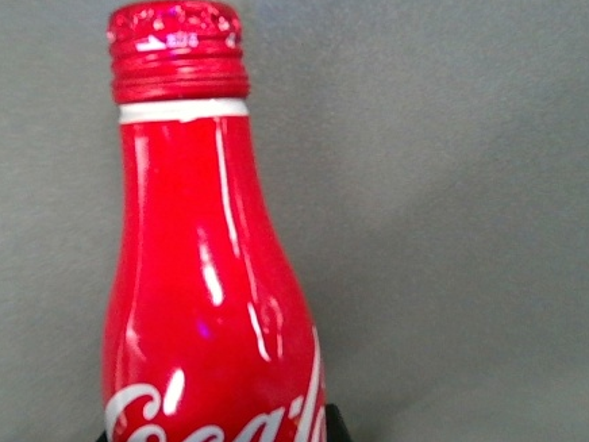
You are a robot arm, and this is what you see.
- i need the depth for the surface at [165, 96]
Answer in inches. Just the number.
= 3.7
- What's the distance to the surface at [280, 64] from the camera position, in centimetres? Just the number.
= 14.2
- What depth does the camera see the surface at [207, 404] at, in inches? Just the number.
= 3.6
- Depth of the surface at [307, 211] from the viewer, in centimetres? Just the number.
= 15.0
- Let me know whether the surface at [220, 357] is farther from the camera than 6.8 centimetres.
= yes
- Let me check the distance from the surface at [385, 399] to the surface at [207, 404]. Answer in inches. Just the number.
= 3.4
